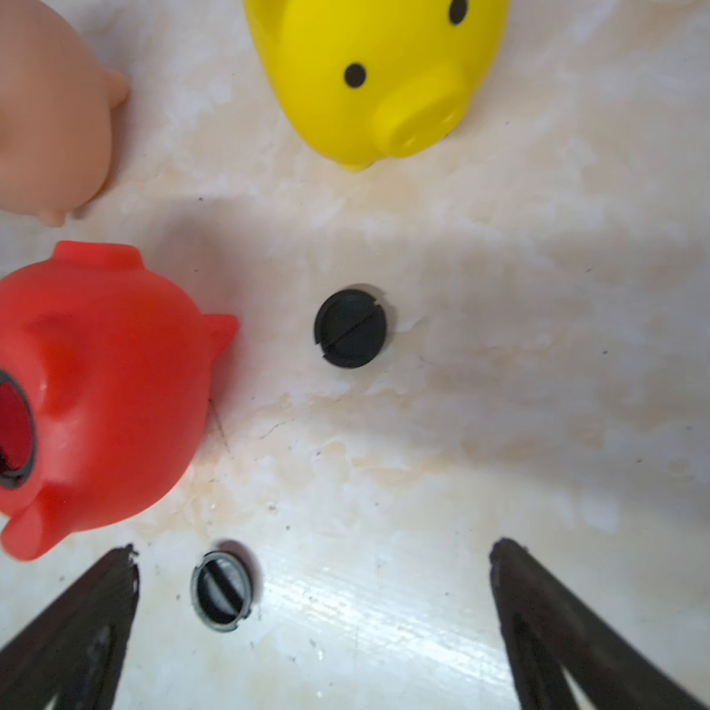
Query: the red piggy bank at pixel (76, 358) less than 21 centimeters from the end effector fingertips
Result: yes
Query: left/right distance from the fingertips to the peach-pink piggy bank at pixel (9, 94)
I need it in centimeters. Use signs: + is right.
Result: -15.8
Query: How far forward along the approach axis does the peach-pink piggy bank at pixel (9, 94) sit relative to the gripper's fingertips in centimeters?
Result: 17.1
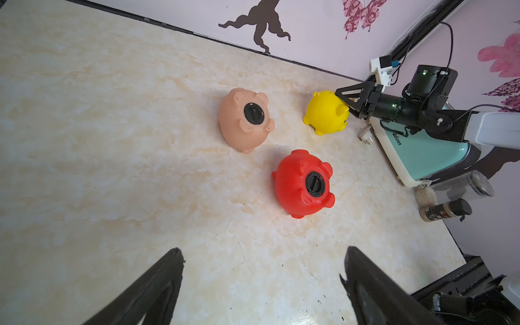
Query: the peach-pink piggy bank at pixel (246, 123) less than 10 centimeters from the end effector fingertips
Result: no
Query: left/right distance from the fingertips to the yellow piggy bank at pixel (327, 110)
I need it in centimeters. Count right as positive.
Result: 16.9
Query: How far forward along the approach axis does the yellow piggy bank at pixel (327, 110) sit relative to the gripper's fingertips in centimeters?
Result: 40.2
